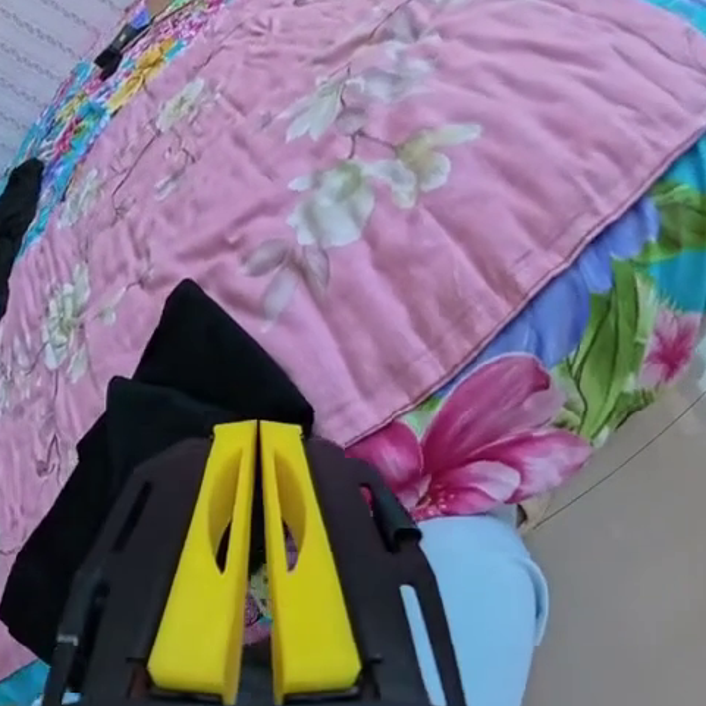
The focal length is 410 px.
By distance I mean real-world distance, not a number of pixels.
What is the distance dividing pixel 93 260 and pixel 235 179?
0.261m

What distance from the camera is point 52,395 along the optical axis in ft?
1.412

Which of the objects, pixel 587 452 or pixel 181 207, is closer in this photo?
pixel 587 452

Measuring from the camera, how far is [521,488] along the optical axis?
0.754 ft

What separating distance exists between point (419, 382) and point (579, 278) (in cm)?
10.6

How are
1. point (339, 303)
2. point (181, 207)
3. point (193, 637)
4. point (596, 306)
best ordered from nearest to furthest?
point (193, 637), point (596, 306), point (339, 303), point (181, 207)

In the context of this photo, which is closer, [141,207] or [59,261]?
[141,207]

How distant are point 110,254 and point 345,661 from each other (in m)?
0.521

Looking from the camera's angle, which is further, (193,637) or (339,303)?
(339,303)

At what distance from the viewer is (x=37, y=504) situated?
0.380 m

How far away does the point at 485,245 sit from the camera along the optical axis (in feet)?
0.753

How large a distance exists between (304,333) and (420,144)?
6.02 inches

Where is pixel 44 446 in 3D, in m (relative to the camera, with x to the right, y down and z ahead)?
(-0.385, 0.108, 0.410)

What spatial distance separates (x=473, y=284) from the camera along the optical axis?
230mm

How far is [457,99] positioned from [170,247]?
0.282 meters

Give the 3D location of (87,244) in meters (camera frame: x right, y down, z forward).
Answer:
(-0.363, -0.169, 0.496)

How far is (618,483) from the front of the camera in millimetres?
535

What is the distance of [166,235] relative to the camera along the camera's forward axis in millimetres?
384

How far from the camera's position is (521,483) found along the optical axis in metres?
0.230

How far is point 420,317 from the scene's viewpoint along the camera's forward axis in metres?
0.242

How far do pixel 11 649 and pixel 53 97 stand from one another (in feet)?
5.798

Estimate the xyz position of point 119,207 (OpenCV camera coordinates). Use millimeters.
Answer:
(-295, -204, 474)

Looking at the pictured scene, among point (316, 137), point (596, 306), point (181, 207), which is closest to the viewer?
point (596, 306)
